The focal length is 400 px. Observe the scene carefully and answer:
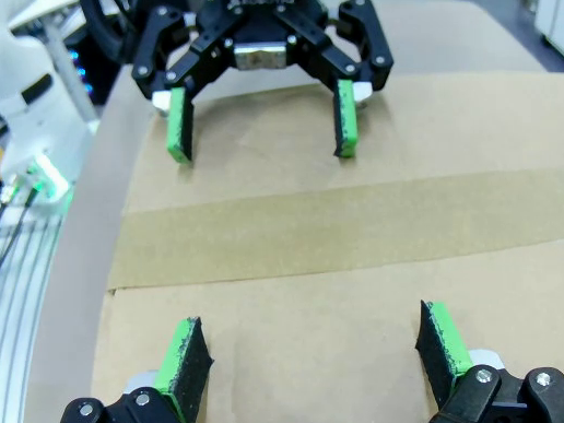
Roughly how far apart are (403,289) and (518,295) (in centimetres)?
5.4

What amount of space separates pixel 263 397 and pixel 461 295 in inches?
3.72

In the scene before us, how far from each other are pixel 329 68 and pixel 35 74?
456 mm

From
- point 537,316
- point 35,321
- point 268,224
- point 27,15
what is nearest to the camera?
point 537,316

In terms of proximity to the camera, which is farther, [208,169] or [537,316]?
[208,169]

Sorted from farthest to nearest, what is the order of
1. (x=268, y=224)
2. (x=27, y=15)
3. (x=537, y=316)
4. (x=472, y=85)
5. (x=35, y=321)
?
(x=27, y=15)
(x=35, y=321)
(x=472, y=85)
(x=268, y=224)
(x=537, y=316)

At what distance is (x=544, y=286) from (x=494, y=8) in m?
3.22

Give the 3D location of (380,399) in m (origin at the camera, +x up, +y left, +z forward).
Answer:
(-0.071, -0.037, 0.137)

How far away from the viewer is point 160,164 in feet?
0.77

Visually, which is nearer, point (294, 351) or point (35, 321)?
point (294, 351)

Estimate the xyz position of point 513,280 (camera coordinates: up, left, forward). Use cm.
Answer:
(-3.1, -10.6, 16.0)

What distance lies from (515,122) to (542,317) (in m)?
0.14

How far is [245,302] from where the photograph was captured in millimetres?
172

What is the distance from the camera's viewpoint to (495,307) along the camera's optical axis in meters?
0.15

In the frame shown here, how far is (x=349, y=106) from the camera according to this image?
20.9cm

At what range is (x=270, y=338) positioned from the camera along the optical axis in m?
0.16

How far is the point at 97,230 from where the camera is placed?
1.158 feet

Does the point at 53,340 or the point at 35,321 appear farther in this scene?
the point at 35,321

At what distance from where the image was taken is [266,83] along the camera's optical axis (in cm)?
47.0

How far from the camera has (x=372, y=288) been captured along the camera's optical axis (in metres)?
0.17

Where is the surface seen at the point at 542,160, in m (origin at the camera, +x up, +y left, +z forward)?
(0.033, -0.157, 0.205)

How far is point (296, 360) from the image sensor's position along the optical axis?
0.500ft

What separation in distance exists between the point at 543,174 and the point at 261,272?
0.558 ft
